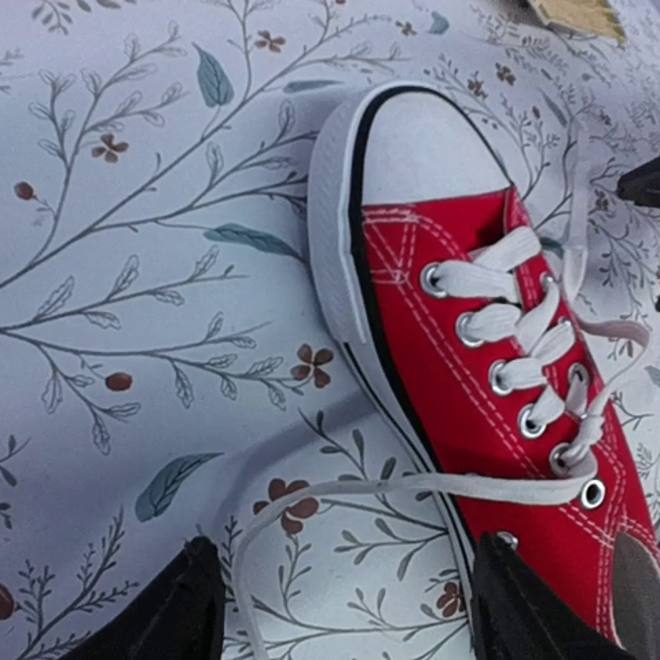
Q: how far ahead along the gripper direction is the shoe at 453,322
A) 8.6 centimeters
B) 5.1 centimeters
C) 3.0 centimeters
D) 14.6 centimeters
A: B)
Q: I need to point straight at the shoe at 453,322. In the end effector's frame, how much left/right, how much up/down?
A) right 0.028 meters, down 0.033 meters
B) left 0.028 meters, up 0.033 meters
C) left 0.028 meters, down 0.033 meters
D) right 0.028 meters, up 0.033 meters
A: D)
